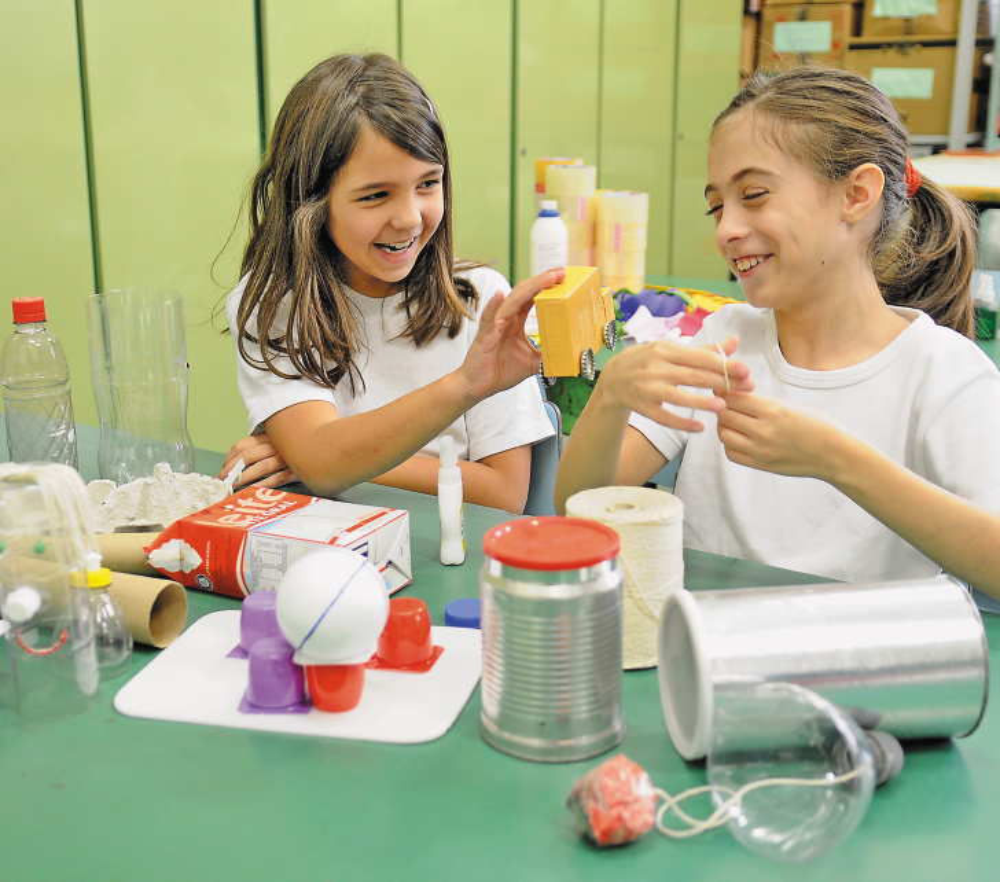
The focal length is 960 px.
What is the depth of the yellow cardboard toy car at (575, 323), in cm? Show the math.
Edge pixels: (574, 267), (574, 376)
Real size: about 12.7 cm
Apparent size = 376 - 267 = 109 px
Depth = focal length * real size / apparent size = 960 * 12.7 / 109 = 111.9 cm
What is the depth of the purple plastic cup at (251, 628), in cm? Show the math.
Edge pixels: (266, 591), (246, 658)
Real size: about 6.6 cm
Apparent size = sqrt((266 - 246)^2 + (658 - 591)^2) = 70 px
Depth = focal length * real size / apparent size = 960 * 6.6 / 70 = 90.5 cm
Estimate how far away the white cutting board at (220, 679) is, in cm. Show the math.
Edge pixels: (148, 663), (474, 688)
Real size: about 29.2 cm
Apparent size = sqrt((474 - 148)^2 + (688 - 663)^2) = 327 px
Depth = focal length * real size / apparent size = 960 * 29.2 / 327 = 85.7 cm
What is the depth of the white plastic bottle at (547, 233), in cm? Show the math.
Edge pixels: (545, 200), (545, 271)
Real size: about 17.2 cm
Apparent size = 271 - 200 = 71 px
Depth = focal length * real size / apparent size = 960 * 17.2 / 71 = 232.6 cm
